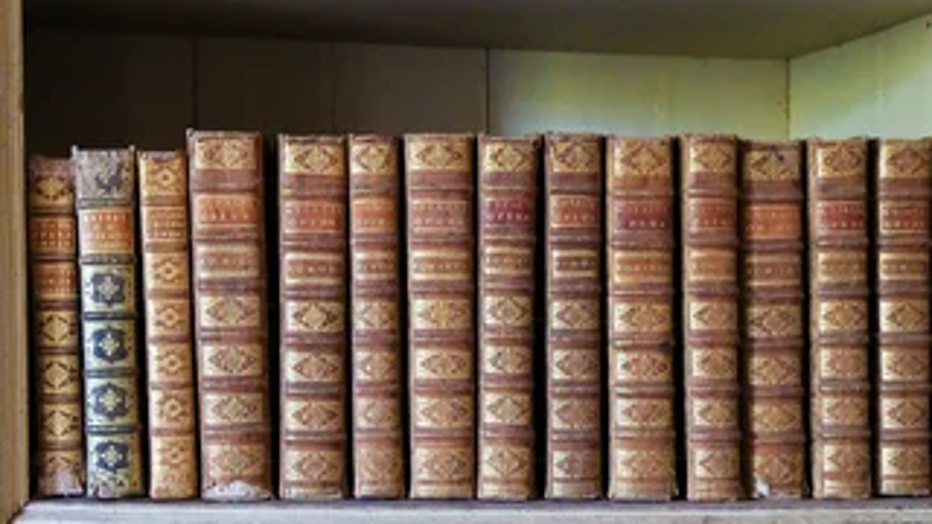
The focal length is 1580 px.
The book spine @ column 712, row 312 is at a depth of 74cm.
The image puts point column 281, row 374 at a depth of 74cm.
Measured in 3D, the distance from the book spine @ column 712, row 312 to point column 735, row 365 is 3cm.
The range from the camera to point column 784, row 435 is 75cm.
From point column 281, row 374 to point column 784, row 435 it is 24cm.
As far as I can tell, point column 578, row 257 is 74cm from the camera.
